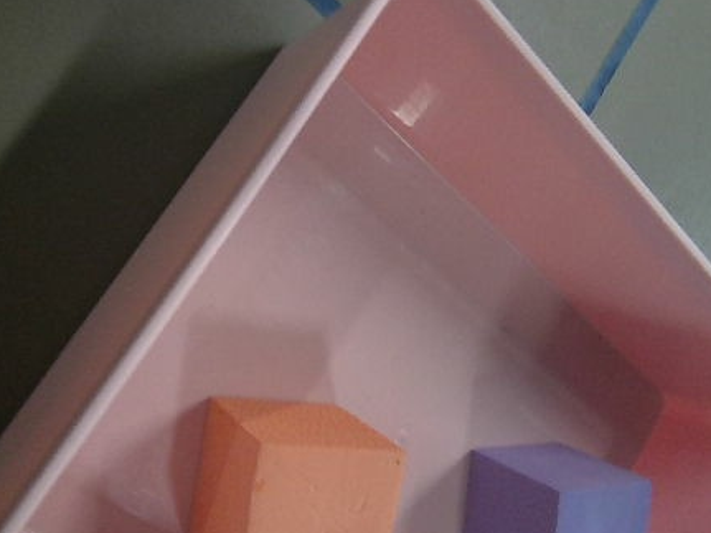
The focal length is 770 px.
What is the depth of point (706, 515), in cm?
39.2
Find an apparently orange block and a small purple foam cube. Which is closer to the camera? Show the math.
Apparently orange block: at (296, 481), depth: about 27.5 cm
Small purple foam cube: at (556, 518), depth: about 33.6 cm
Comparison: 27.5 < 33.6
Closer: apparently orange block
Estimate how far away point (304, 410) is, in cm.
32.2
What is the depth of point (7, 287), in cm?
28.4
